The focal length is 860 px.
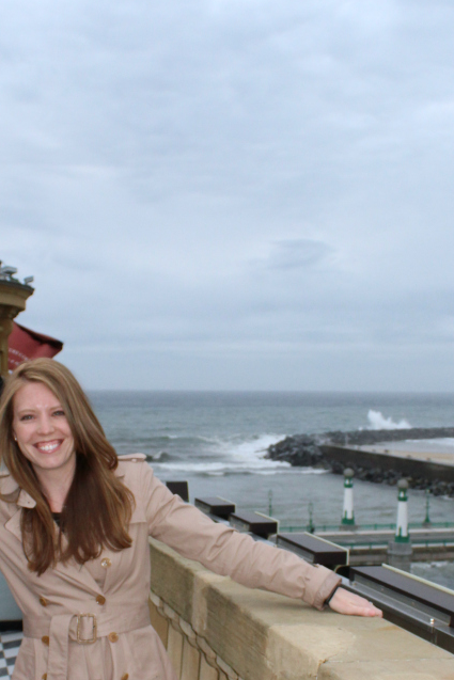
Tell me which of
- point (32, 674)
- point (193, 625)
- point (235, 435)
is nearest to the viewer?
point (32, 674)

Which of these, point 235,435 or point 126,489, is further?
point 235,435

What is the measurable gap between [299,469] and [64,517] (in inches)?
2173

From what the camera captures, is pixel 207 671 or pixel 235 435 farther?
pixel 235 435

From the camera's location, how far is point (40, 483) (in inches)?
74.2

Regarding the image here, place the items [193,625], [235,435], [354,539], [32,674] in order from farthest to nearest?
[235,435] → [354,539] → [193,625] → [32,674]

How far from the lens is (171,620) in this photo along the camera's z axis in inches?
101

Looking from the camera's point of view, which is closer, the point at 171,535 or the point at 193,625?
the point at 171,535

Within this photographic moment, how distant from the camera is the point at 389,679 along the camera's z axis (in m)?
1.39

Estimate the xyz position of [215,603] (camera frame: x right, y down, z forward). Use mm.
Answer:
(-29, 657, 2092)

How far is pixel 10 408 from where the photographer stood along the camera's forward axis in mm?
1917

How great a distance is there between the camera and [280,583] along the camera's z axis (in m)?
1.86

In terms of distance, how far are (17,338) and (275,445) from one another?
194 ft

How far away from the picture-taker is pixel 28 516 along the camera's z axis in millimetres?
1845

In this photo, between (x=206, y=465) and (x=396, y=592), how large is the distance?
54126mm

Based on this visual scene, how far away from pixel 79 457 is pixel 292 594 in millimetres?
559

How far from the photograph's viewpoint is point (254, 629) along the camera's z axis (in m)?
1.82

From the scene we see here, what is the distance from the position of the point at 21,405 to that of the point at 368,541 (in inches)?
889

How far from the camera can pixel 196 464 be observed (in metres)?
55.7

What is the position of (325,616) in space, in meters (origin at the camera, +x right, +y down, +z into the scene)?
(0.22, 0.61, 1.85)

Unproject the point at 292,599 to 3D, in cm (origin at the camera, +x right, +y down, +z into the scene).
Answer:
(16, 62, 201)

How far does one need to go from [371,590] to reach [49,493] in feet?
2.61

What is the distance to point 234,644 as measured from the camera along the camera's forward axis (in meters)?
1.94
